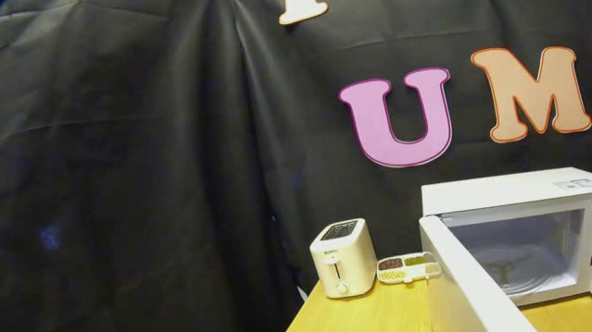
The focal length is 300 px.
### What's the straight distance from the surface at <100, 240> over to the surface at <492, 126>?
around 963 mm

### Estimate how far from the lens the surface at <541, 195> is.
around 361 mm

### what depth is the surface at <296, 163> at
around 898 mm

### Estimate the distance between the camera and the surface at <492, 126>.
around 676 mm

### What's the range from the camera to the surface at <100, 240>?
around 450 mm

